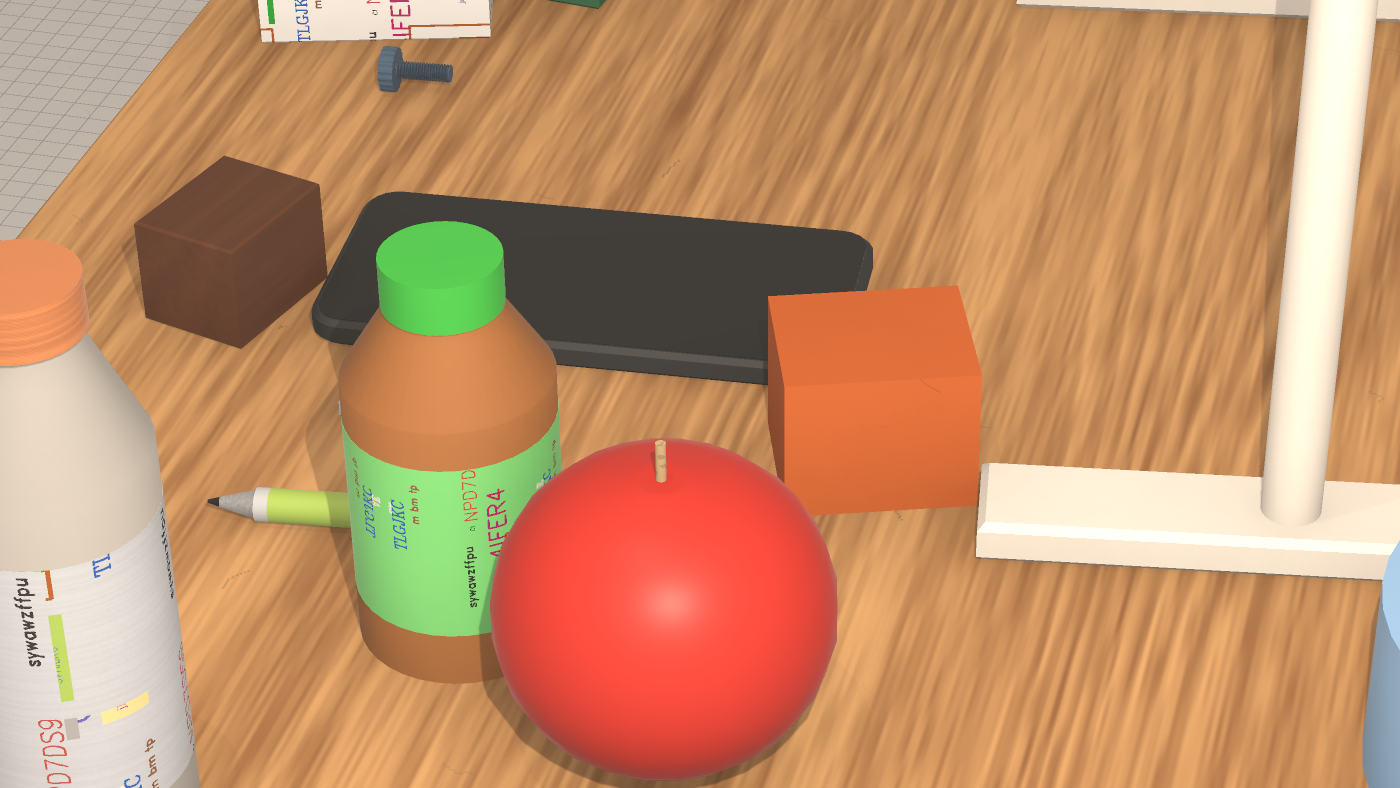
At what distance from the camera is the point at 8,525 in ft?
2.411

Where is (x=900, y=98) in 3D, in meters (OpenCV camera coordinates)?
(0.063, -0.094, 1.083)

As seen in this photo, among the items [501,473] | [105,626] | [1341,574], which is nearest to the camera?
[105,626]

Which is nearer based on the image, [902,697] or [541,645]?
[541,645]

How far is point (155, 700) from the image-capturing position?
777 millimetres

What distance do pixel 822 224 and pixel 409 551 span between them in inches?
9.46

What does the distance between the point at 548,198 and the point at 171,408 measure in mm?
148

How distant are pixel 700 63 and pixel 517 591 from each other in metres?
0.354

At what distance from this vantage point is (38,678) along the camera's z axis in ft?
2.489

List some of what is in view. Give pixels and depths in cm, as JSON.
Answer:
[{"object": "block", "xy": [231, 251], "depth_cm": 95.2}]

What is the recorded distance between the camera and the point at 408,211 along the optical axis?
1015 millimetres

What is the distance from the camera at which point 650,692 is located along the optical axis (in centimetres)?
77.1

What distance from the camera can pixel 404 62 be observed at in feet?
3.566

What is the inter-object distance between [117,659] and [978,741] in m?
0.208

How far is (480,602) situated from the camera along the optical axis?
2.732ft

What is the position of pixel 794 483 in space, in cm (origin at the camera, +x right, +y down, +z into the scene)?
(2.5, 2.3, 89.5)

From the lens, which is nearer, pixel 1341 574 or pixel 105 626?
pixel 105 626

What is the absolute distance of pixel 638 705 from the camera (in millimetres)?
773
